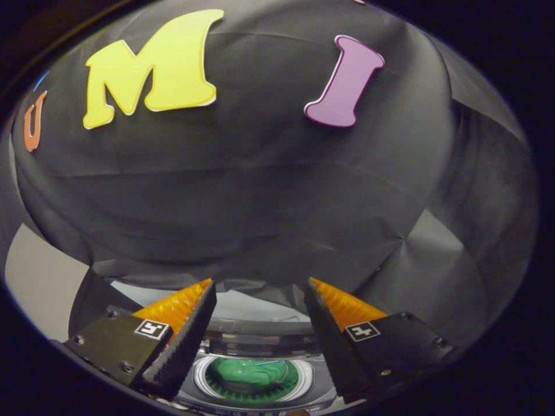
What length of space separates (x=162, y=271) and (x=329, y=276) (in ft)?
2.828

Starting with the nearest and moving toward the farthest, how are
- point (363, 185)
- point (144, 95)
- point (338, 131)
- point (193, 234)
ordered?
point (144, 95) < point (338, 131) < point (363, 185) < point (193, 234)

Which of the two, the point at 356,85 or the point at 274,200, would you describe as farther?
the point at 274,200

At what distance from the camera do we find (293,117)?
33.4 centimetres

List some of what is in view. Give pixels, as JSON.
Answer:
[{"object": "clothes", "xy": [250, 376]}, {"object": "grey-and-white washing machine", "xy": [261, 341]}]

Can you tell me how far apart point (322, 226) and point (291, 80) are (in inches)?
18.37

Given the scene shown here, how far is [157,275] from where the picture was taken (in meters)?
0.860

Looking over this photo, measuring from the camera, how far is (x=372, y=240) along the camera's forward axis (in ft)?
1.794

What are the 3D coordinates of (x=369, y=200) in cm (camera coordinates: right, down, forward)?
(25.4, -2.3, 47.3)

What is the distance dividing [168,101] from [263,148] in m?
0.238

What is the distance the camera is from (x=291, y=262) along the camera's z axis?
2.342 feet

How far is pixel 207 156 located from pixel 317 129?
25.0cm

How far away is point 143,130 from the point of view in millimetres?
290

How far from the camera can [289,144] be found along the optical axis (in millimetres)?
383

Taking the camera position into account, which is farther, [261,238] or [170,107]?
[261,238]

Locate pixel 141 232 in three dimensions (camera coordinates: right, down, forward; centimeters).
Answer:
(-49.3, 10.2, 54.3)

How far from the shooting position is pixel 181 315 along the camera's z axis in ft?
0.265

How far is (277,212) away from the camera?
21.23 inches
